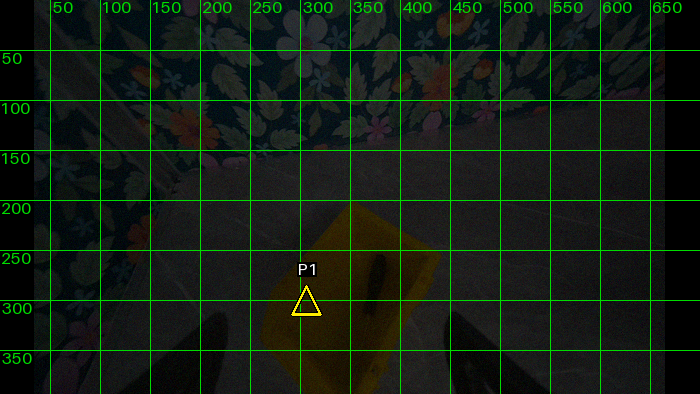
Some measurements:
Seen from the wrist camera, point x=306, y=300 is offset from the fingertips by 0.04 meters left.
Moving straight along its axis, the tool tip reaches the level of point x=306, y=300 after 0.14 meters.
